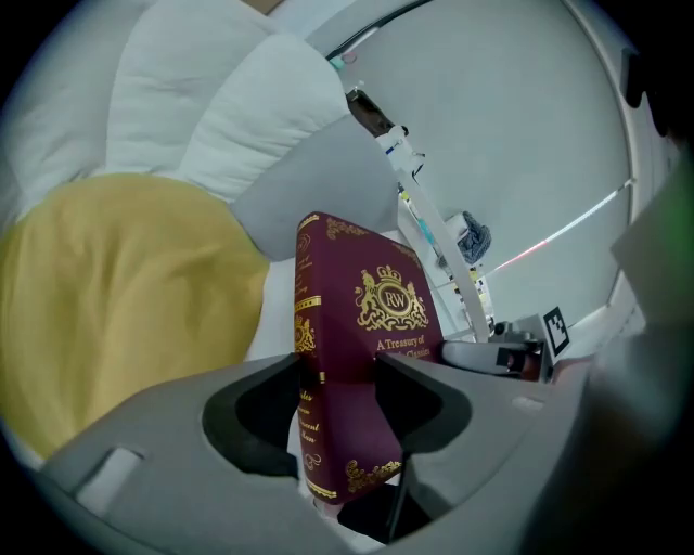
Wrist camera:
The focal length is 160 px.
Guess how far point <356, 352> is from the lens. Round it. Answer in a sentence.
From where the picture was taken, point <356, 352> is about 10 centimetres away.
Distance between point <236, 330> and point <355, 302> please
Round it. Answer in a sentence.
As the crow flies, point <236, 330> to point <355, 302> is 15 centimetres.
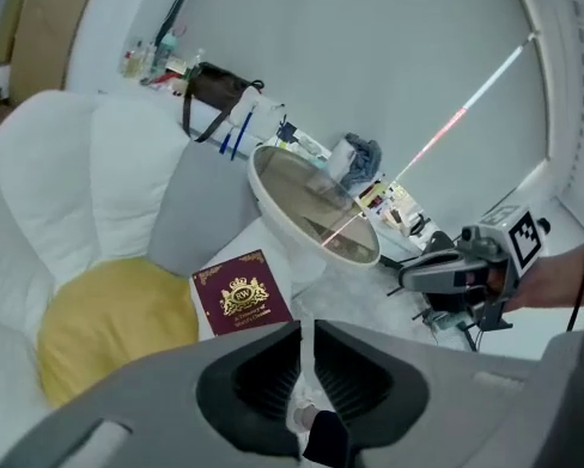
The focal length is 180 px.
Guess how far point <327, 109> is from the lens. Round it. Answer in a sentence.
From where the picture was taken, point <327, 109> is about 90 centimetres away.
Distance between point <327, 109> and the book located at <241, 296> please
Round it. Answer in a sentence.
As the crow flies, point <327, 109> to the book located at <241, 296> is 104 centimetres.
